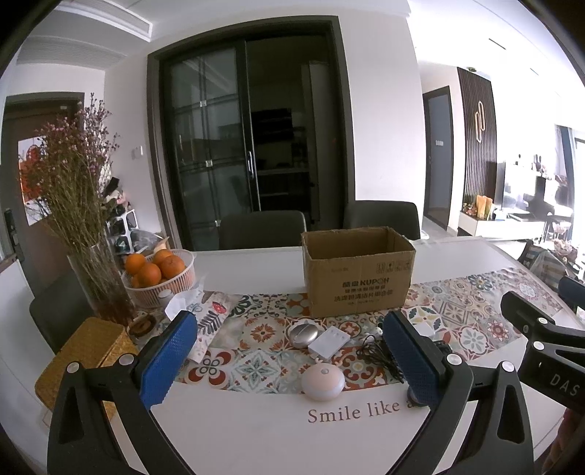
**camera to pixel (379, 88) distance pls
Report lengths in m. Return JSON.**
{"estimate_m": 1.21}

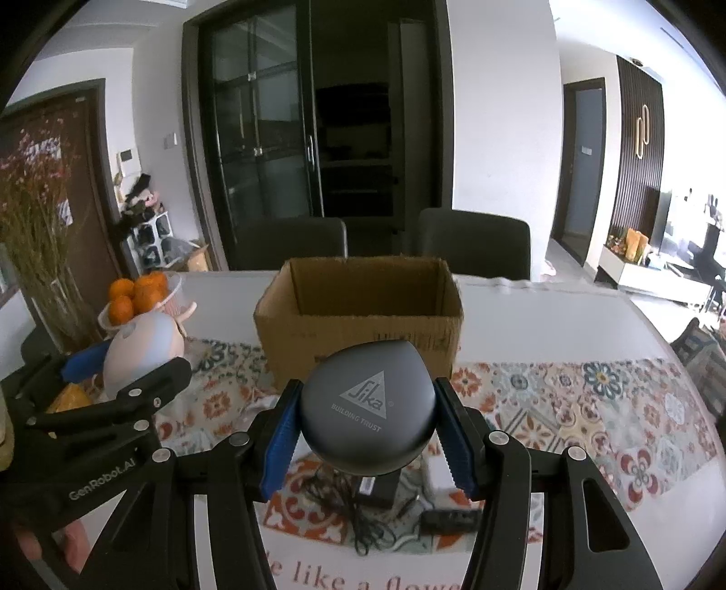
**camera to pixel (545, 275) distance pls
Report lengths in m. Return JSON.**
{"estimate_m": 1.67}

